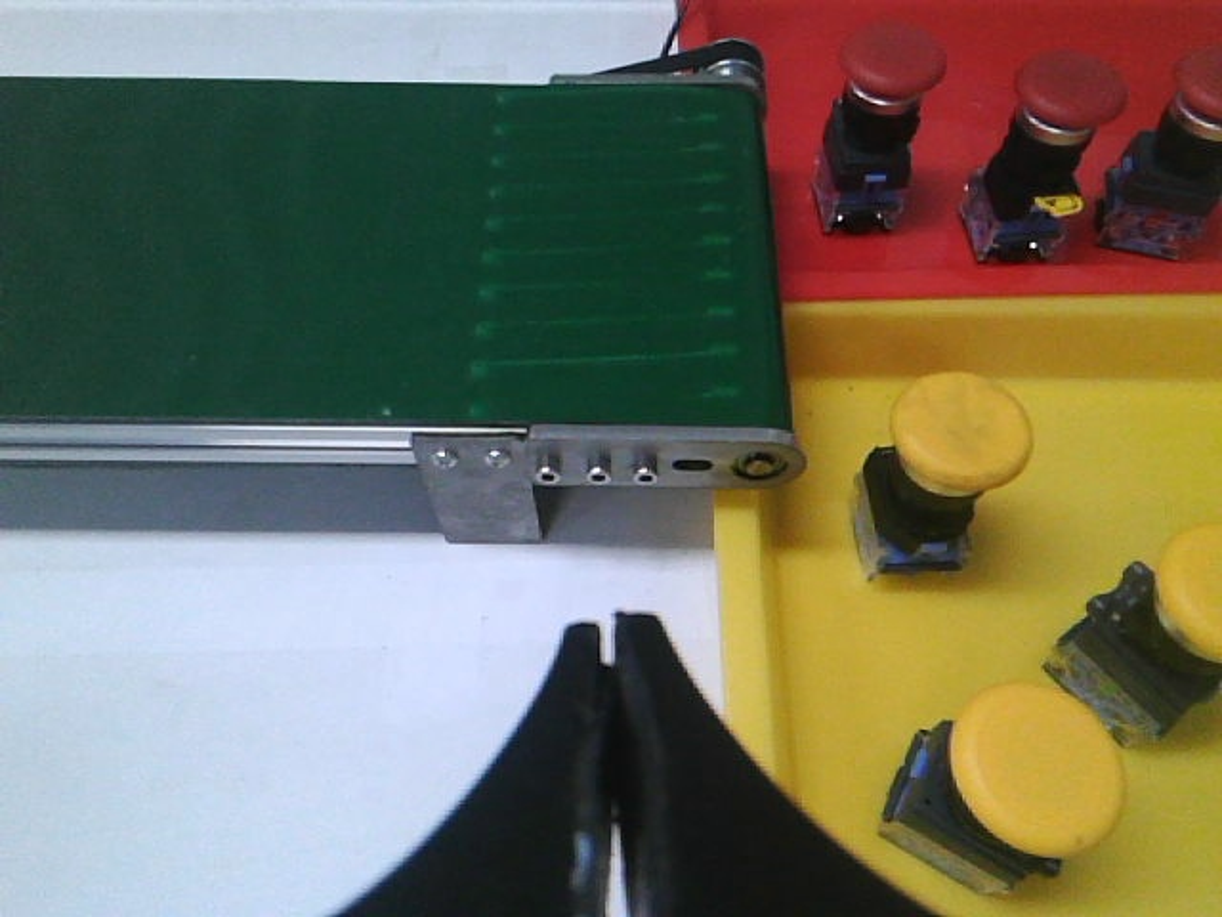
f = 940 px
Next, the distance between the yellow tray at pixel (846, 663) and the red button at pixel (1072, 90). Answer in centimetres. about 21 cm
